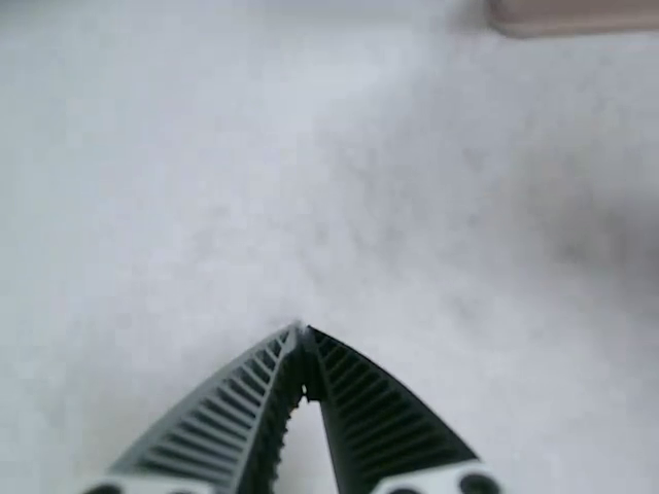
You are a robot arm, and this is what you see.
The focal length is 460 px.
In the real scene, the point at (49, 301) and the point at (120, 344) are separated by 4.7 cm, point to point.
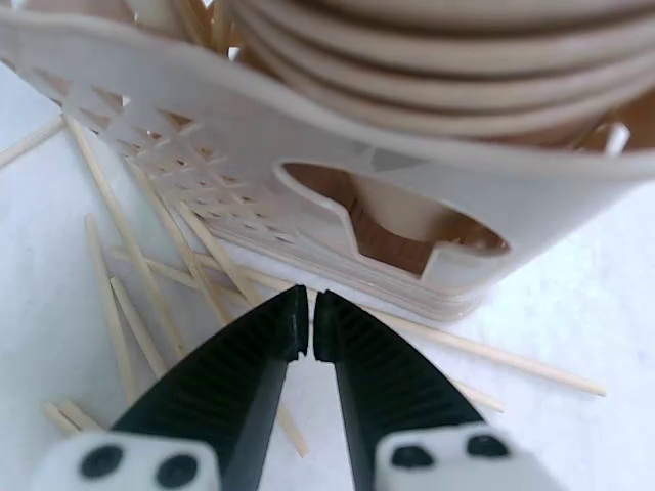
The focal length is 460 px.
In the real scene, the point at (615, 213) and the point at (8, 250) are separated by 30.4 cm, point to point.
